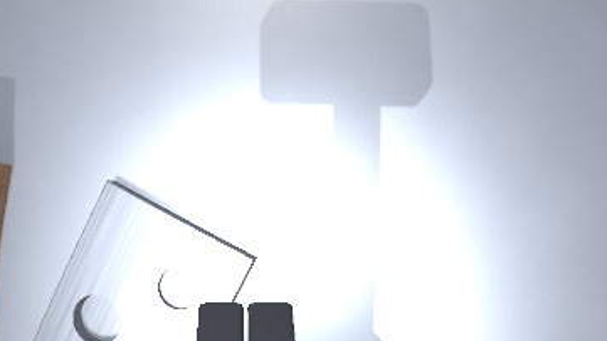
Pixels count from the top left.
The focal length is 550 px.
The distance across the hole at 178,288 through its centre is 1.4 centimetres.
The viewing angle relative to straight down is 5 degrees.
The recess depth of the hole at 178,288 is 0.3 centimetres.
